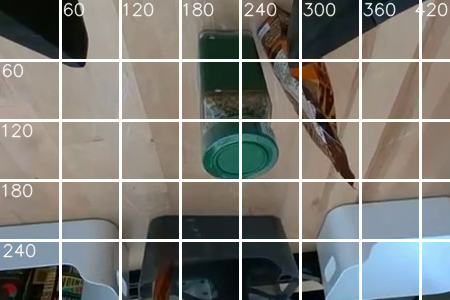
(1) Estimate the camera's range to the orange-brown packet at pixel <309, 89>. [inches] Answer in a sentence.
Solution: From where the picture was taken, the orange-brown packet at pixel <309, 89> is about 7.4 inches away.
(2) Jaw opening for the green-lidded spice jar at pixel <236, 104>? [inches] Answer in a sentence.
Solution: For the green-lidded spice jar at pixel <236, 104>, the width is 1.7 inches.
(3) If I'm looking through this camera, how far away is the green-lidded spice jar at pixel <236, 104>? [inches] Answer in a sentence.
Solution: The depth of the green-lidded spice jar at pixel <236, 104> is 8.1 inches.
